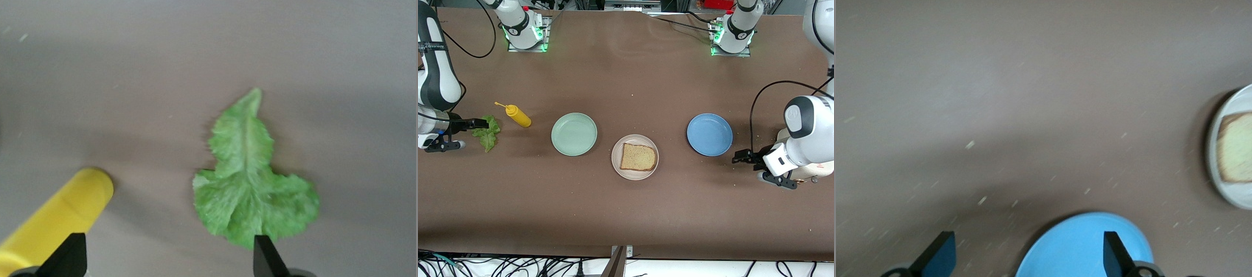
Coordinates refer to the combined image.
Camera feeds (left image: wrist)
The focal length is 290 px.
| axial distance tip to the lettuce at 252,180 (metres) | 0.112 |
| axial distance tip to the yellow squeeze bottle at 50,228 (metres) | 0.056 |
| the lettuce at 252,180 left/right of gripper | right |
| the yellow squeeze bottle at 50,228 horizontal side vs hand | left |
